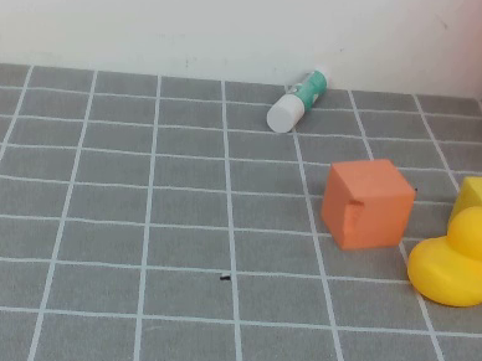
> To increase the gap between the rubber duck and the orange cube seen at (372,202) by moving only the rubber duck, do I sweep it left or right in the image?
right
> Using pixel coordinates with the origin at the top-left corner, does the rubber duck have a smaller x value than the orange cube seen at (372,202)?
no
